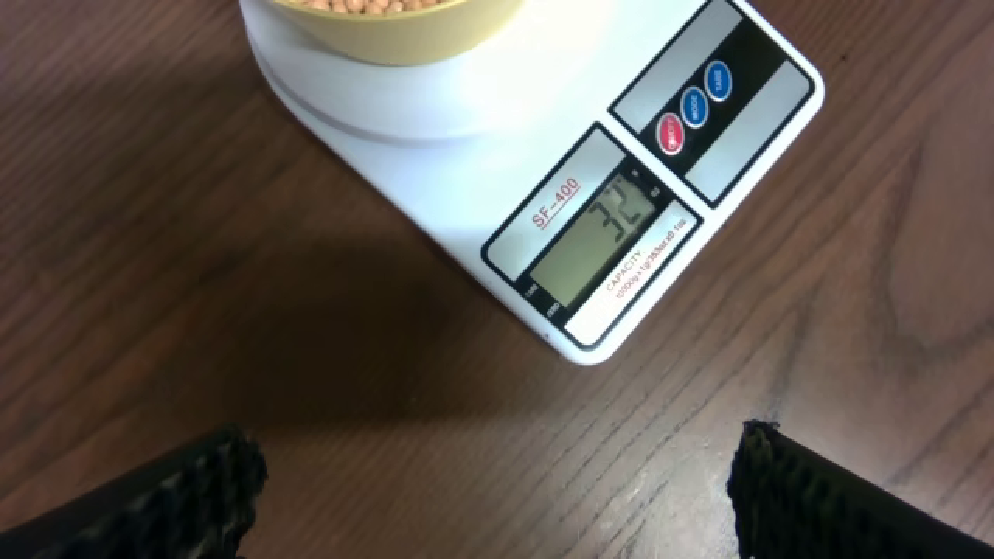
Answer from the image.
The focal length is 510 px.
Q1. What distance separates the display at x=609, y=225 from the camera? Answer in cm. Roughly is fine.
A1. 19

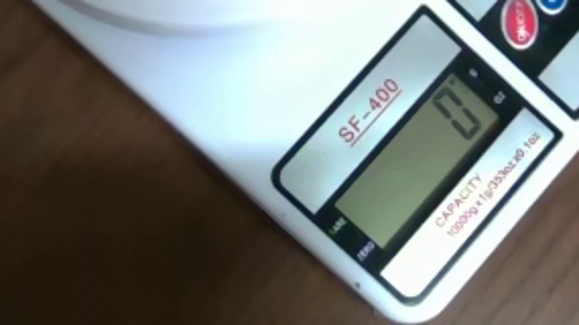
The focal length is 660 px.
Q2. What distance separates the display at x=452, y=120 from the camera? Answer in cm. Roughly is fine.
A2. 19

